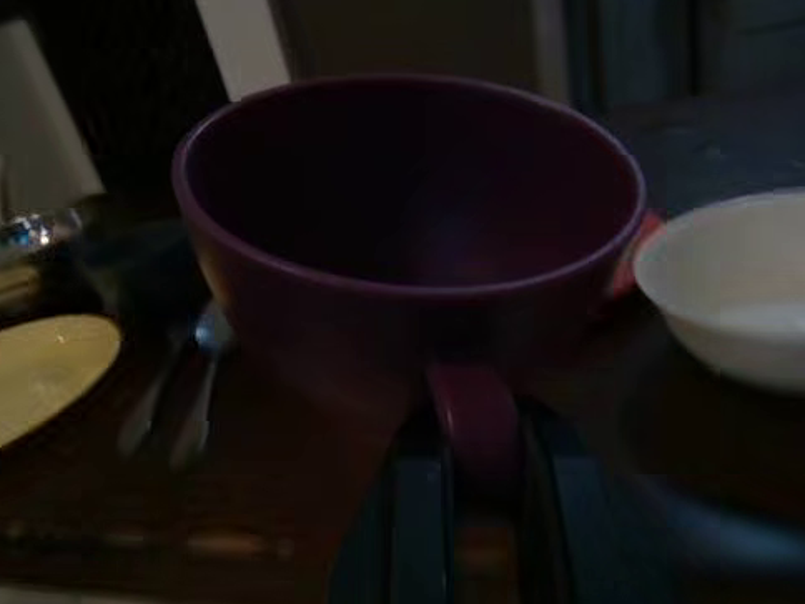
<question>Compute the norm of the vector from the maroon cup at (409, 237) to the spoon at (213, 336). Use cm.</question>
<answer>29.7cm or so.</answer>
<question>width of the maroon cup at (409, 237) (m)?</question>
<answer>About 0.080m across.</answer>
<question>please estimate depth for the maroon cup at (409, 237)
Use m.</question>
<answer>0.177m.</answer>
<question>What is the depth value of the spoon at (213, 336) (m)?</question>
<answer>It's roughly 0.443m from the lens.</answer>
